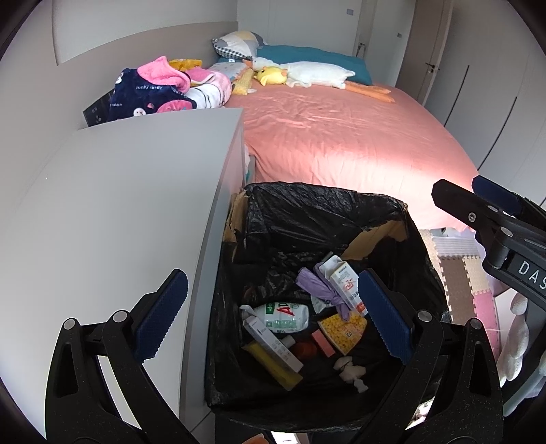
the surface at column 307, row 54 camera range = 136 centimeters.
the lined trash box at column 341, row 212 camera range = 39 centimeters.
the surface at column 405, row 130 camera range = 100 centimeters.
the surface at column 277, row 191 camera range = 36 centimeters.
